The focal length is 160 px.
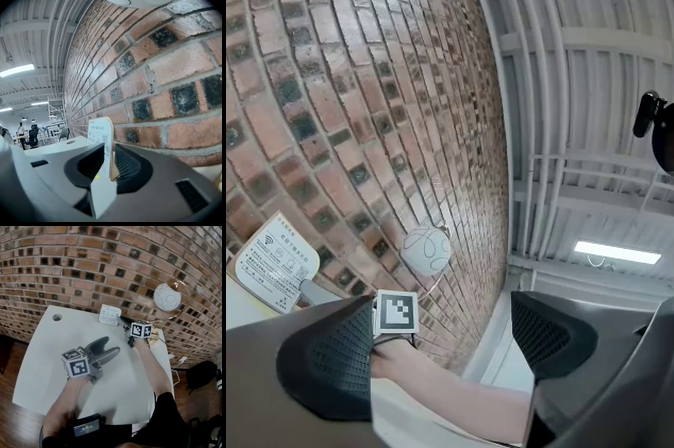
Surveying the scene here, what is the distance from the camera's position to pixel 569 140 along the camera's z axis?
57.33 inches

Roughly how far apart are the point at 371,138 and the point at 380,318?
0.373 metres

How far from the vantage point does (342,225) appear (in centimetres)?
31.8

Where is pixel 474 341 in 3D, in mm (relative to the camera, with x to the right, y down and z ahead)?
(339, 1586, 1917)

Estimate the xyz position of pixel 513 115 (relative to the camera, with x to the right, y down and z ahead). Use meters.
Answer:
(0.764, -1.263, 1.584)

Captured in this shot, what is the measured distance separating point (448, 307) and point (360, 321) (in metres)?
0.967

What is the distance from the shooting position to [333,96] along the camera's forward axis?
0.223m

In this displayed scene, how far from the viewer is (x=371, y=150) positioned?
13.27 inches

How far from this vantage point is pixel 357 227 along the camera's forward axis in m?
0.352

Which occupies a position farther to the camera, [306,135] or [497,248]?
[497,248]

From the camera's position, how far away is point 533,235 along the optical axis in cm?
209.1

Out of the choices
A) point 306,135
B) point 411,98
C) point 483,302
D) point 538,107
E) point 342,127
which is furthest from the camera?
point 483,302

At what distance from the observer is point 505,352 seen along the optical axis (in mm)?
1981

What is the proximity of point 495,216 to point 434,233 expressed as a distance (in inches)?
43.14

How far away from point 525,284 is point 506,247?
0.951 metres

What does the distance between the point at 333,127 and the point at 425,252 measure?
34.2 cm

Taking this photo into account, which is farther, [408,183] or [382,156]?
[408,183]

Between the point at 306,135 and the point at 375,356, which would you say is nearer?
the point at 375,356

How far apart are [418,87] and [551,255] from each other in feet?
10.647

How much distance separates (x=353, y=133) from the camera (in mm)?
287

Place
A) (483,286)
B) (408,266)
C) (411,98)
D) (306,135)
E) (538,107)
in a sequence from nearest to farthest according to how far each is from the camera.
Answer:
1. (306,135)
2. (411,98)
3. (408,266)
4. (538,107)
5. (483,286)

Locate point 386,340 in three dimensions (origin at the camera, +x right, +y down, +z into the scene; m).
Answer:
(-0.089, 0.169, 0.195)

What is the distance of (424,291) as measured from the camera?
654 mm
